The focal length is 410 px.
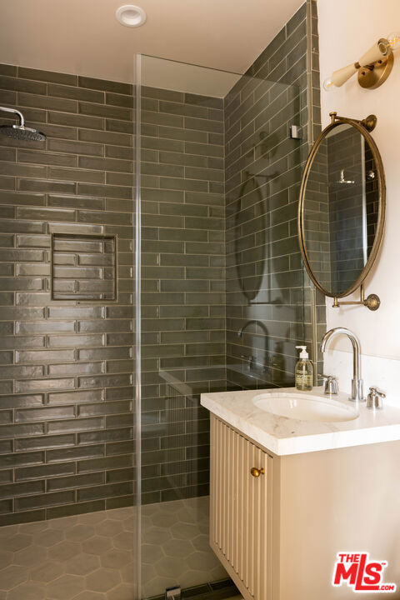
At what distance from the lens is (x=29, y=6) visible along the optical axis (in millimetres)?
1938

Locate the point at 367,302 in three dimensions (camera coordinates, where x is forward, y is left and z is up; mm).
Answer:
(1573, -636, -11)

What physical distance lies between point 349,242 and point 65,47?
73.8 inches

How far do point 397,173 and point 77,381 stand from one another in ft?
6.69

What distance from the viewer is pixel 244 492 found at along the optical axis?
4.45 feet

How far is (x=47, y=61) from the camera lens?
240 cm

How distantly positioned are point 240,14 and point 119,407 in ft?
7.39

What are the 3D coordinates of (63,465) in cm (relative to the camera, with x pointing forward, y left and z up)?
(251, 83, -100)

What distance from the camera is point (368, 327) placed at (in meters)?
1.58

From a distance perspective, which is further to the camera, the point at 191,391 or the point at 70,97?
the point at 70,97

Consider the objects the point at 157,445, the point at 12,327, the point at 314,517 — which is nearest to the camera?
the point at 314,517

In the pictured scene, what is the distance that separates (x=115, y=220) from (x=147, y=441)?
1453 mm

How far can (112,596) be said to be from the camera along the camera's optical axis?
1.81 m

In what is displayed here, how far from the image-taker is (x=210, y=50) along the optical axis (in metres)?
2.26

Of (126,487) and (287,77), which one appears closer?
(287,77)

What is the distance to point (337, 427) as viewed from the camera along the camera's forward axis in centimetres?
122

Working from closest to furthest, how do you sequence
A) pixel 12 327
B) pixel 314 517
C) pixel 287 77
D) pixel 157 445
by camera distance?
1. pixel 314 517
2. pixel 157 445
3. pixel 287 77
4. pixel 12 327

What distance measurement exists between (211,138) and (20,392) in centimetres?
180

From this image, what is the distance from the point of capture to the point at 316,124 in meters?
1.89

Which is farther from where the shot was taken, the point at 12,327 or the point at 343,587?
the point at 12,327

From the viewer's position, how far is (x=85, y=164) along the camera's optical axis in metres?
2.57

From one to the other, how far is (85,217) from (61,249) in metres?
0.24

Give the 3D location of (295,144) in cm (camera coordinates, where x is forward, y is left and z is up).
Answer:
(191, -44, 72)
